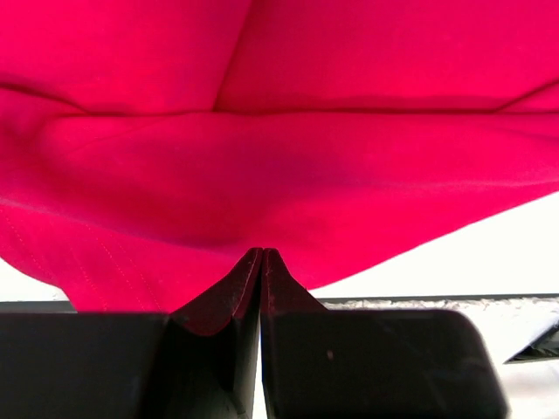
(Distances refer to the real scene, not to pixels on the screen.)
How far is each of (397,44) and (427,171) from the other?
62mm

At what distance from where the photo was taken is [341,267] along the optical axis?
0.201 metres

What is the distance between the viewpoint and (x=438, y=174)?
170 mm

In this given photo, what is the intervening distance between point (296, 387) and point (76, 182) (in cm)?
15.4

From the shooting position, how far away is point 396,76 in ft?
0.483

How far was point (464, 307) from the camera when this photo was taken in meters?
0.302

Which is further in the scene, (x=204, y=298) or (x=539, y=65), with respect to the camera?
(x=539, y=65)

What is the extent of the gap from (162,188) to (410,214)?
0.130 metres

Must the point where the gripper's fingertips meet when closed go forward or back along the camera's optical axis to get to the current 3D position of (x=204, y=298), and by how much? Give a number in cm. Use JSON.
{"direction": "back", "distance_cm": 6.1}

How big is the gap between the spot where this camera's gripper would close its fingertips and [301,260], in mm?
47

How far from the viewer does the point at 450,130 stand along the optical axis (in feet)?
0.537

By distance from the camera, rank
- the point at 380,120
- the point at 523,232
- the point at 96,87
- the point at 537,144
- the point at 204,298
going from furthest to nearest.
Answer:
1. the point at 523,232
2. the point at 537,144
3. the point at 380,120
4. the point at 96,87
5. the point at 204,298

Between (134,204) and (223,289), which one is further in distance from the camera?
(134,204)

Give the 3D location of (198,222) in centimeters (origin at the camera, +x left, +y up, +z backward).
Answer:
(3.8, -0.3, -16.9)

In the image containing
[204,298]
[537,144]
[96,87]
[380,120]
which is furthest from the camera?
[537,144]

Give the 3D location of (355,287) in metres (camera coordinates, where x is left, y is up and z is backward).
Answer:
(-0.056, -0.052, -0.244)

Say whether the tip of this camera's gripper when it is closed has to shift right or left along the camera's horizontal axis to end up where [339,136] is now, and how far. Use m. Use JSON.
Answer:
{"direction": "right", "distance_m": 0.034}

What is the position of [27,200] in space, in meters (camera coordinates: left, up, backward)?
(0.110, 0.007, -0.149)

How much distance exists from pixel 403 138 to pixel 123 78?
12.3 cm

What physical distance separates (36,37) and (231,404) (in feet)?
0.421

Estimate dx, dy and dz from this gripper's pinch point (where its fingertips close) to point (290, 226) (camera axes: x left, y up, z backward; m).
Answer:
(-0.013, 0.011, -0.029)

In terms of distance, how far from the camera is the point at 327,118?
149mm

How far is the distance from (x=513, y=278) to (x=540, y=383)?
1.109 feet

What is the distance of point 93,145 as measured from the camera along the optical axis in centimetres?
14.2

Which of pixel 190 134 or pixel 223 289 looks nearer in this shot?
pixel 223 289

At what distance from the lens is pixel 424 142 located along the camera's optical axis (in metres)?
0.162

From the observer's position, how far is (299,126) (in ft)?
0.484
